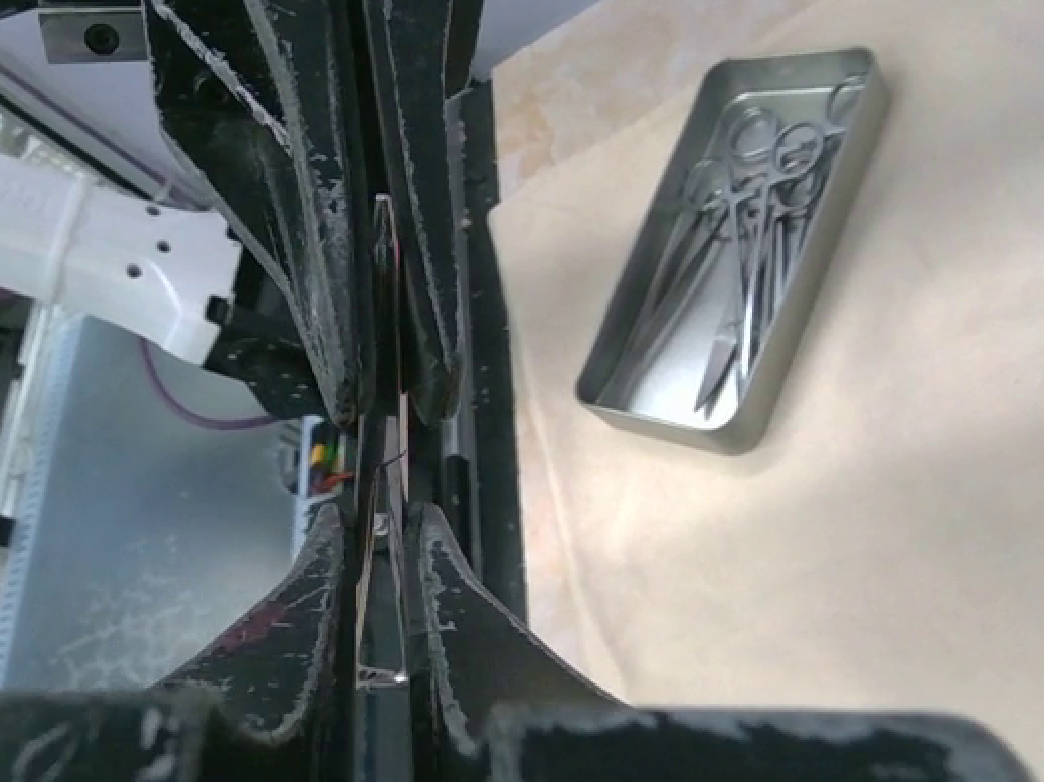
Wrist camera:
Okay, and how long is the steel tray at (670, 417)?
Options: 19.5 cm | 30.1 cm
19.5 cm
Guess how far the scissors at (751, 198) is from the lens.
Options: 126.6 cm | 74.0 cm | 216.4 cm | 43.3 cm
43.3 cm
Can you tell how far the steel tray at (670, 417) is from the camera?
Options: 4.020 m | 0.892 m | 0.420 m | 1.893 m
0.420 m
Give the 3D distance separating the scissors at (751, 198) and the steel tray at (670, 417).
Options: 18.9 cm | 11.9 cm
11.9 cm
